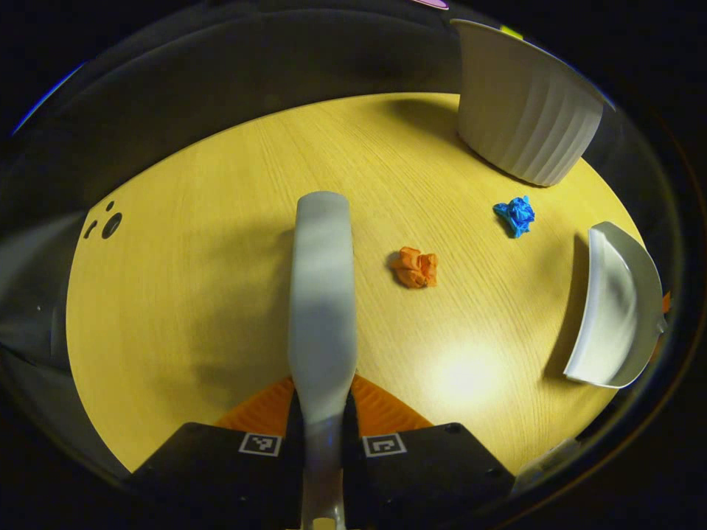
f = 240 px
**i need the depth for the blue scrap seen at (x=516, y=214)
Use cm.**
In camera coordinates, the blue scrap seen at (x=516, y=214) has a depth of 19.3 cm.

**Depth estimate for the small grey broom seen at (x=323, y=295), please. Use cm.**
The small grey broom seen at (x=323, y=295) has a depth from the camera of 12.1 cm.

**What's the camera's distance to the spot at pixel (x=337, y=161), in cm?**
Relative to the camera, the spot at pixel (x=337, y=161) sits at a depth of 24.8 cm.

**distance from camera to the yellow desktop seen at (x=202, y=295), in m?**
The yellow desktop seen at (x=202, y=295) appears at a camera distance of 0.180 m.

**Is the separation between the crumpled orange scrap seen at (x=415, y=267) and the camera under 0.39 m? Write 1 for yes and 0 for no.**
1

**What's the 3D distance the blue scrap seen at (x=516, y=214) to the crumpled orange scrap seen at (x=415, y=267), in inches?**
The blue scrap seen at (x=516, y=214) and the crumpled orange scrap seen at (x=415, y=267) are 5.3 in apart.

